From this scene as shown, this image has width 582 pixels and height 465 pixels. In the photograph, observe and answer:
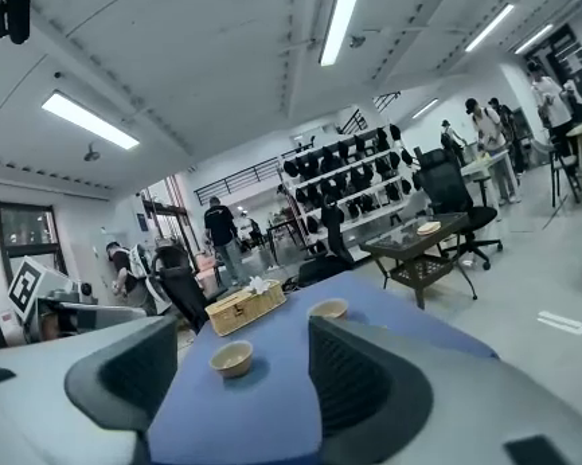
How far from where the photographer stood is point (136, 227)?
3.72m

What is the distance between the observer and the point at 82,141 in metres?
1.54

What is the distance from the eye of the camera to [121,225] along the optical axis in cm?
322.5

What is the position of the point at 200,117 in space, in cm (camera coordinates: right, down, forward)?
(-126.3, -171.8, 251.9)

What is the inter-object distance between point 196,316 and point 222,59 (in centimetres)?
248.6

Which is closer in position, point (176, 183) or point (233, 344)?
point (233, 344)

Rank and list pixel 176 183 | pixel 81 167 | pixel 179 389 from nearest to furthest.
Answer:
pixel 179 389 < pixel 81 167 < pixel 176 183

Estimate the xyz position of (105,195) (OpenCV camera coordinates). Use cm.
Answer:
(-354.1, -70.7, 283.6)

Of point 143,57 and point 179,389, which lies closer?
point 179,389

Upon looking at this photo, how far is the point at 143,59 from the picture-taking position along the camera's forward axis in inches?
45.69

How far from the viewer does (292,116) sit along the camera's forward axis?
132.24 inches

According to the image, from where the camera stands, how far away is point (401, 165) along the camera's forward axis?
3122 mm

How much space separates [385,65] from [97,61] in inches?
163.45

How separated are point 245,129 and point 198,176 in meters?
2.00

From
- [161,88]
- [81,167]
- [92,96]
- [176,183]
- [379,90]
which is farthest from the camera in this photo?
[176,183]

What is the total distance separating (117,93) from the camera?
1.19 m

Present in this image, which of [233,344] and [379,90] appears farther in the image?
[379,90]

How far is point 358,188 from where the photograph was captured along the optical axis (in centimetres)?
303.2

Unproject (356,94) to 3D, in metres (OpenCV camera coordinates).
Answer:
(1.354, -2.544, 3.421)

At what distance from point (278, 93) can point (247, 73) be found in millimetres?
826

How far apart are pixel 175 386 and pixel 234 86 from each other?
3.00 metres

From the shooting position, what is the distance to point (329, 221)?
2.23 meters

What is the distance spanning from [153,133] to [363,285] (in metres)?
2.84
